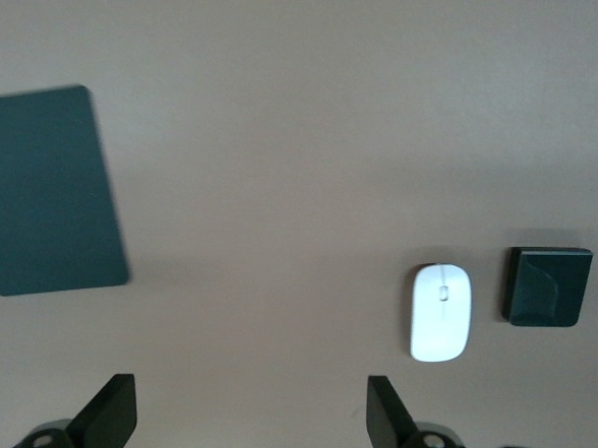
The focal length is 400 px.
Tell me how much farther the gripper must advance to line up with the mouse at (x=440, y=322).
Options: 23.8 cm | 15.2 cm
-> 23.8 cm
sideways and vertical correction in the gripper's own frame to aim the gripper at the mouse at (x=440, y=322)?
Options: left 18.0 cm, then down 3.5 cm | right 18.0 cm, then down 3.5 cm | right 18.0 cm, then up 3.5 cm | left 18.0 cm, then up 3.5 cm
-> right 18.0 cm, then down 3.5 cm
